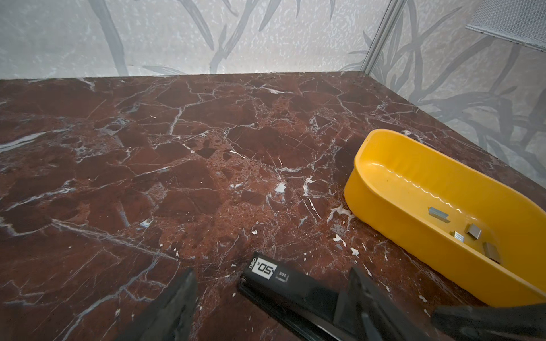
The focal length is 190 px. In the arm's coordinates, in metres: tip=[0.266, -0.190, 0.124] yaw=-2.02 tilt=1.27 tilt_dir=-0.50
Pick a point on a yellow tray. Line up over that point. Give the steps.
Yellow tray: pixel (404, 178)
Where the gripper would land: (247, 327)
Error right in the picture: about 0.257 m
Error up in the picture: about 0.196 m
Picture right, in the arm's axes = (cos(yaw), sin(yaw)) = (cos(-2.02), sin(-2.02)) = (-0.434, -0.901)
Picture up, in the arm's axes = (-sin(yaw), cos(yaw)) = (0.901, -0.434)
Move = error right * picture right + error up * picture up = 0.257 * (-0.434, -0.901) + 0.196 * (0.901, -0.434) = (0.065, -0.317) m
Target = tip + move = (0.266, -0.190) + (0.065, -0.317) = (0.331, -0.507) m
Distance to move = sqrt(0.065^2 + (-0.317)^2) = 0.324 m
Lined up before the move (within 0.02 m)? 0.324 >= 0.02, so no
